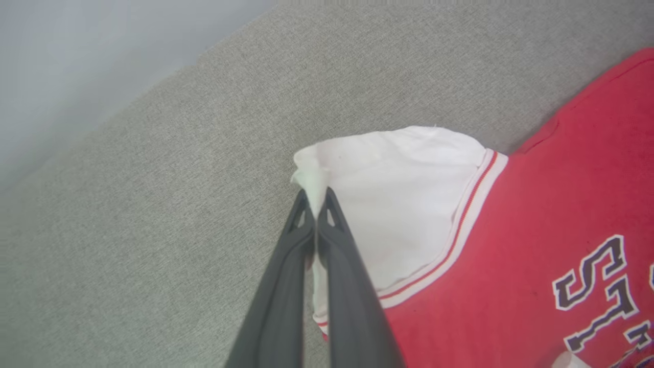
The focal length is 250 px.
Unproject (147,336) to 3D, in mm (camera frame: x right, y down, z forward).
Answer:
(-135, 122, 180)

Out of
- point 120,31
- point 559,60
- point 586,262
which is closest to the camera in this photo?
point 586,262

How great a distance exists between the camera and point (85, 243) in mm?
201

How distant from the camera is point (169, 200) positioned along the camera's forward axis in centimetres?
20.3

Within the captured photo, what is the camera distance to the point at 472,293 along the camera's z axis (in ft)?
0.571

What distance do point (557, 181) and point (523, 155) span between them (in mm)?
32

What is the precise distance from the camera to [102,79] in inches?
13.23

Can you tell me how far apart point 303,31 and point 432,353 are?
0.283 m

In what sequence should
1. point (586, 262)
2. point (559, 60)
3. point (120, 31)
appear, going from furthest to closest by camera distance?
point (120, 31) → point (559, 60) → point (586, 262)

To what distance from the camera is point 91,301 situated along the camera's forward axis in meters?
0.189

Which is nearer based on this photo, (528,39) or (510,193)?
(510,193)

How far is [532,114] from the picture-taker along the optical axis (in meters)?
0.197

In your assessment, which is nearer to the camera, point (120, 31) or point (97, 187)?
point (97, 187)

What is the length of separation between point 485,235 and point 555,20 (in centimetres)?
21.0

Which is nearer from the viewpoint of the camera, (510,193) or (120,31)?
(510,193)

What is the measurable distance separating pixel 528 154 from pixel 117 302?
341mm

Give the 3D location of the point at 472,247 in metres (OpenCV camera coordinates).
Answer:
(0.106, 0.053, 0.179)

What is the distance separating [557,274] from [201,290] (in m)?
0.262

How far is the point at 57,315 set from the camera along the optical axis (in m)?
0.189

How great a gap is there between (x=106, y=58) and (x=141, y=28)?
6.4cm

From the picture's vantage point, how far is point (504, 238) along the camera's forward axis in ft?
0.588

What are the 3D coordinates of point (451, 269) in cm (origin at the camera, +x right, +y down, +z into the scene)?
(9.0, 6.7, 17.8)

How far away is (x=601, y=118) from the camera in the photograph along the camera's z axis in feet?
0.631
